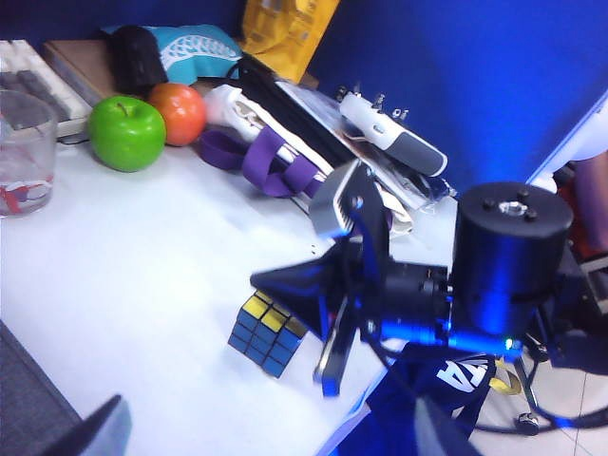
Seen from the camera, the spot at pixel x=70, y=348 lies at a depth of 33.8 centimetres.
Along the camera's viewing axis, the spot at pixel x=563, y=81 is 62.6 centimetres out.
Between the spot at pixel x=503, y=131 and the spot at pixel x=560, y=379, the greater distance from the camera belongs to the spot at pixel x=560, y=379.
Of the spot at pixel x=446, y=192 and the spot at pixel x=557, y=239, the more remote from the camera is the spot at pixel x=446, y=192.
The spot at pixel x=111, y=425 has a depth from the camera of 8.8 centimetres.
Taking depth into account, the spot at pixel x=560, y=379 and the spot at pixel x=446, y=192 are 138.3 centimetres apart.
